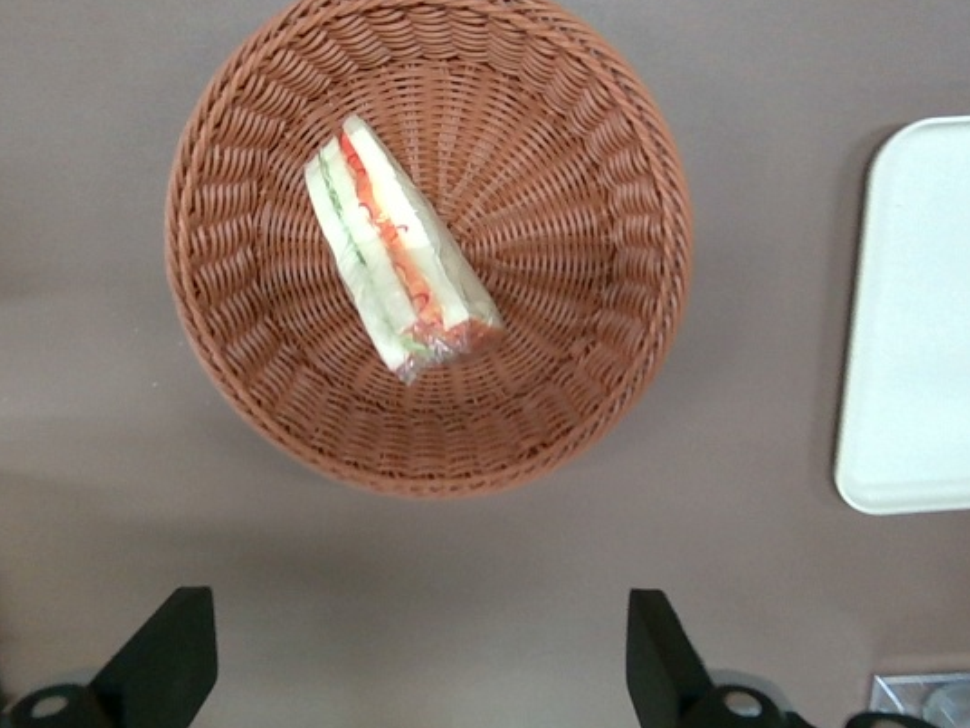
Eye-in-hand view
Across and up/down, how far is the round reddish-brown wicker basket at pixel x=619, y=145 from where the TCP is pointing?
right by 3.6in and up by 5.4in

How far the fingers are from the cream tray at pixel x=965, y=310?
17.7in

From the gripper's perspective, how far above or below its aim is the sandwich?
up by 3.1in

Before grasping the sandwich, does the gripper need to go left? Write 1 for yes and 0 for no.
1

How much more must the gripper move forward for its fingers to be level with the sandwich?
7.6in

